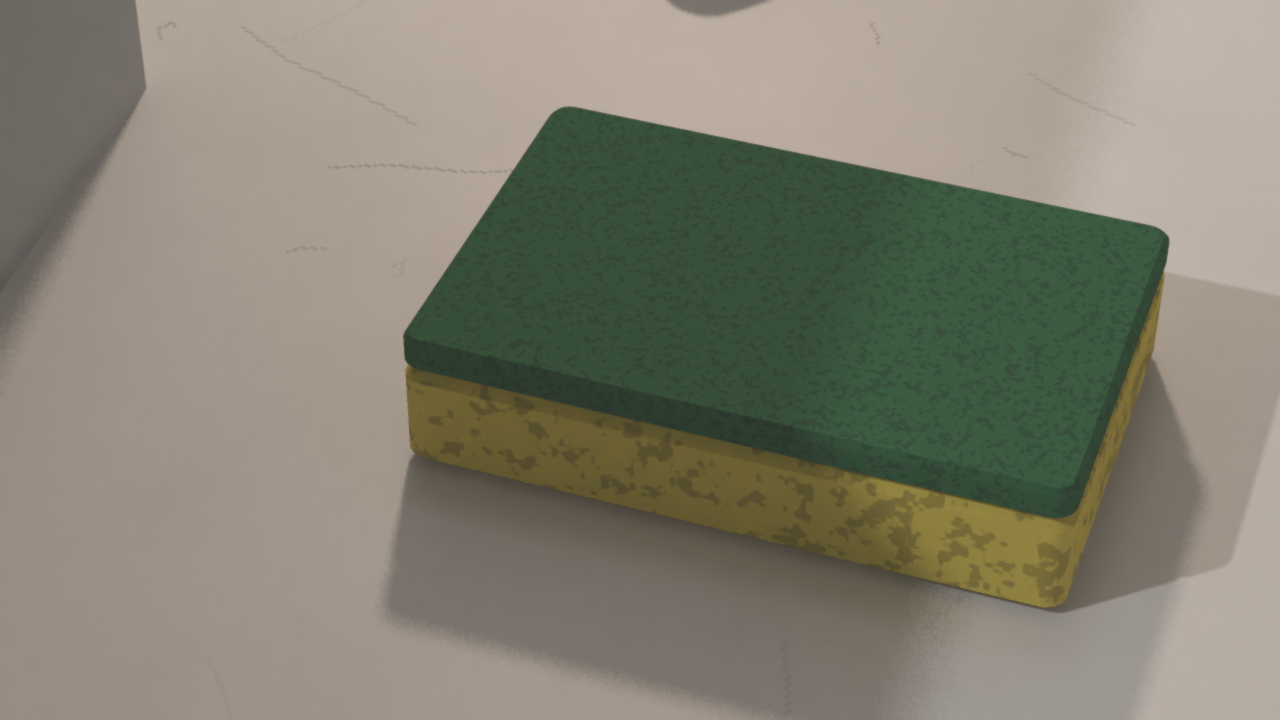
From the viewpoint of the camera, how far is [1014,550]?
1.422ft

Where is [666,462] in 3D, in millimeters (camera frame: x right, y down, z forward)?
(4, 16, 447)

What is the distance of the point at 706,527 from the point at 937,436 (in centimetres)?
4.3

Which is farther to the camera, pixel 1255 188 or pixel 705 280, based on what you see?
pixel 1255 188

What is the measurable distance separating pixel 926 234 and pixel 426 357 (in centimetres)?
8.4

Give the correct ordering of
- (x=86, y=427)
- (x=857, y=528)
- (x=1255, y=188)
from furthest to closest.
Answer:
(x=1255, y=188) > (x=86, y=427) > (x=857, y=528)

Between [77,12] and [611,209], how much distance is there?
10.7cm

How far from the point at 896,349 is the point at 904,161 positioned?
8.9cm

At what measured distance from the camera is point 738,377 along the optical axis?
17.48 inches

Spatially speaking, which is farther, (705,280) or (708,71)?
(708,71)

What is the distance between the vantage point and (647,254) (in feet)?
1.53

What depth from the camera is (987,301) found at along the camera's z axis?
0.46m

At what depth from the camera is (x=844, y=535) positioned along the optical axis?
44.3cm

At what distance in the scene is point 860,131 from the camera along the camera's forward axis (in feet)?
1.77

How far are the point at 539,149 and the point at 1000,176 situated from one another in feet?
0.30

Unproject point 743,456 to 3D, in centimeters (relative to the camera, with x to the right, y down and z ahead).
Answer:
(1.6, 1.5, 44.1)

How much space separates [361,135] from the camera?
0.54 m

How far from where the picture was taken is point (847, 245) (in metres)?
0.47

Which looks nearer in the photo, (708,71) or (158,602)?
(158,602)

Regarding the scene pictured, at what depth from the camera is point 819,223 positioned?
18.67 inches

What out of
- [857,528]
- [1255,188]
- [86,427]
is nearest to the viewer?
[857,528]

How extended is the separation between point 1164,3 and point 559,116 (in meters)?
0.14

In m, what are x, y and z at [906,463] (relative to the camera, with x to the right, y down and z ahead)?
(0.039, 0.015, 0.430)
